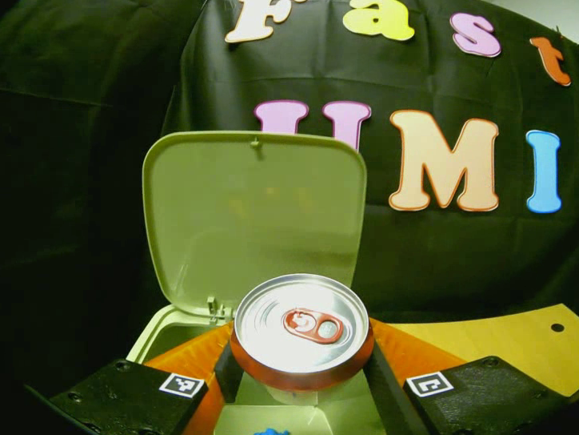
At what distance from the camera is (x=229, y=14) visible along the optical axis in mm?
601

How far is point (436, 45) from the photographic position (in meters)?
0.49

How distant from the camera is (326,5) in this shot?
52.9cm

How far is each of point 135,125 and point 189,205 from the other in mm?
585

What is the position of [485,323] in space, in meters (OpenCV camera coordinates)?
(0.552, 0.369, 0.509)

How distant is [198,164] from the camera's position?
0.19 metres

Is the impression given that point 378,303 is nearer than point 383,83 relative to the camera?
No

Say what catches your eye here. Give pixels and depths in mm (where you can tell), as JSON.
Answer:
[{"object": "red pop can", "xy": [301, 322], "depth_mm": 104}, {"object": "black blocks", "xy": [129, 406]}]

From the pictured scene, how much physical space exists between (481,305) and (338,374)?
83.7 cm

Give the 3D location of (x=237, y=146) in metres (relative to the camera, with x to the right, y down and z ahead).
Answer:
(-0.042, -0.062, 0.188)

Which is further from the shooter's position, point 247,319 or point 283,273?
point 283,273

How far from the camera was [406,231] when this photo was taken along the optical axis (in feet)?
2.05

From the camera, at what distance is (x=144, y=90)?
55.6 centimetres

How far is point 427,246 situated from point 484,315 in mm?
414

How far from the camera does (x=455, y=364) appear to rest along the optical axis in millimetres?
71

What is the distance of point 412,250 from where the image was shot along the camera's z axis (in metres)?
0.63

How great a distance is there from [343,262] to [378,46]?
703 millimetres

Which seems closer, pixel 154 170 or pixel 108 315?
pixel 154 170
